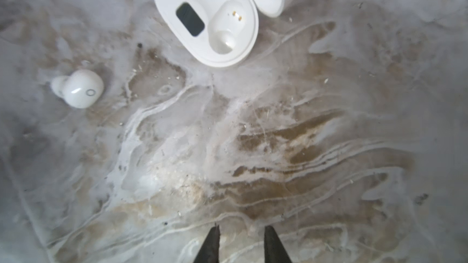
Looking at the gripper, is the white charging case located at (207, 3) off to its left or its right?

left

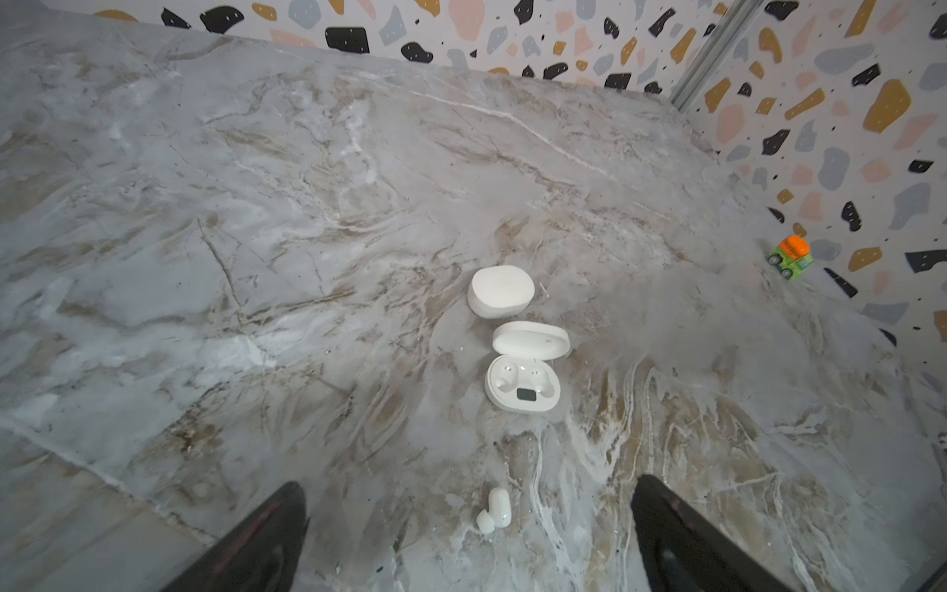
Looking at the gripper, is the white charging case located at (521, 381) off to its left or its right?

right

